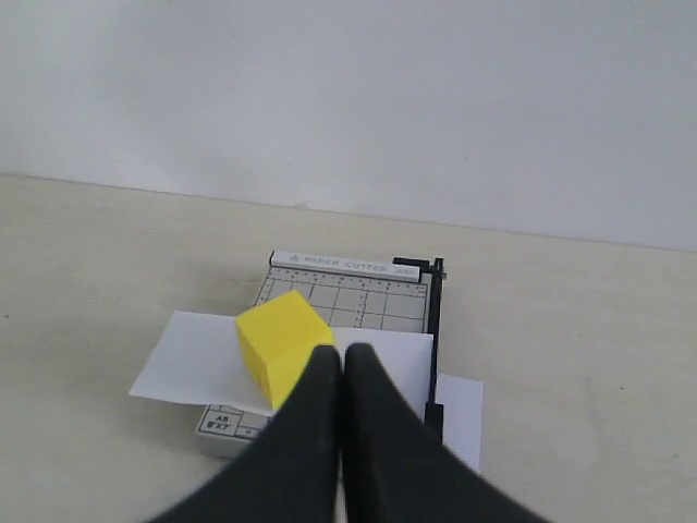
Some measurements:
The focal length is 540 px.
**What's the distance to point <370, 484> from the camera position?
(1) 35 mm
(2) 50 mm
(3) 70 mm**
3

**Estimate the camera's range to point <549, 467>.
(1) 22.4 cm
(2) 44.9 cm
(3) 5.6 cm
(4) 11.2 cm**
2

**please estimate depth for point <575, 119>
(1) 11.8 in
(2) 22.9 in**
2

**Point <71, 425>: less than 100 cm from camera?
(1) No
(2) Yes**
2

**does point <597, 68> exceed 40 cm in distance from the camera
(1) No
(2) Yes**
2

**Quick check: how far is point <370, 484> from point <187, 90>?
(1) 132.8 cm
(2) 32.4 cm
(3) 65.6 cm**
3

